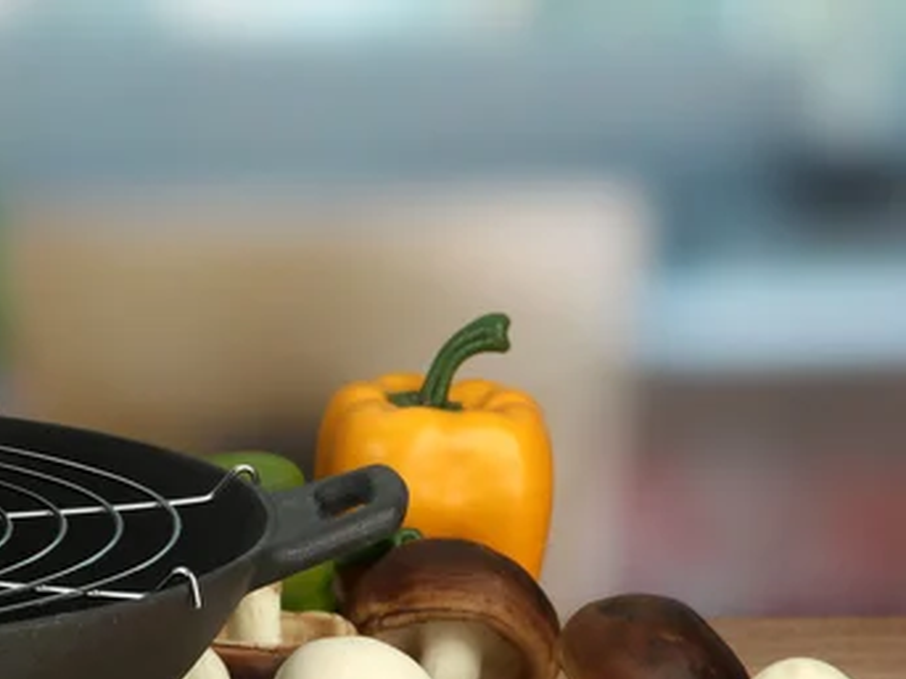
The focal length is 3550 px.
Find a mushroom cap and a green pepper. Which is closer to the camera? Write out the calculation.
Mushroom cap: at (463, 601), depth ~ 106.7 cm
Green pepper: at (286, 479), depth ~ 118.2 cm
Compare the depths: 106.7 < 118.2
Closer to the camera: mushroom cap
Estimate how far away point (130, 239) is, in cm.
125.9
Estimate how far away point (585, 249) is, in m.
1.264
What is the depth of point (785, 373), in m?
1.257
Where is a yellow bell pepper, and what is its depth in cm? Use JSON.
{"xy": [453, 447], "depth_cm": 117.8}
